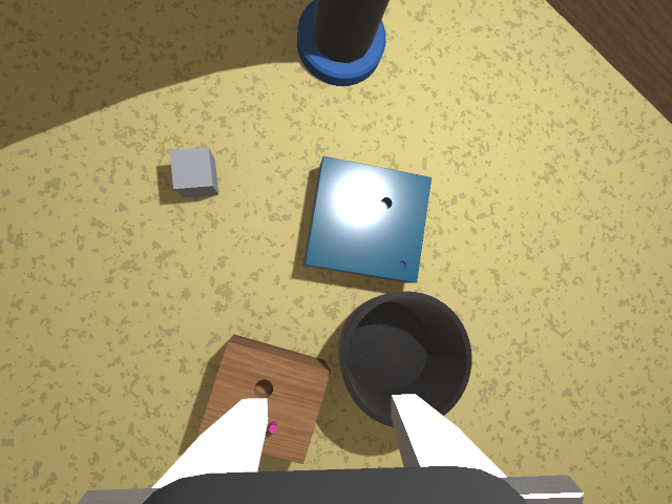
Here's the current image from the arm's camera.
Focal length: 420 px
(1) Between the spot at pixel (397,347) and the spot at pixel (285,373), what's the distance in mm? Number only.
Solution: 120
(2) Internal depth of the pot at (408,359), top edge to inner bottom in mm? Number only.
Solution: 69
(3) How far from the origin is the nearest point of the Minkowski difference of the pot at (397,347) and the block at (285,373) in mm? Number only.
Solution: 8
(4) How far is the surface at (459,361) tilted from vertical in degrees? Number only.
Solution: 3
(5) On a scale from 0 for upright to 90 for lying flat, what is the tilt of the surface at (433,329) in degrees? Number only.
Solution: 8
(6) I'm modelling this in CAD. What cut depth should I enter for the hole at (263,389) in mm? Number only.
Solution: 17
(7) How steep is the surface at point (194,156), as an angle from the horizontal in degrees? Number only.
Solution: 0
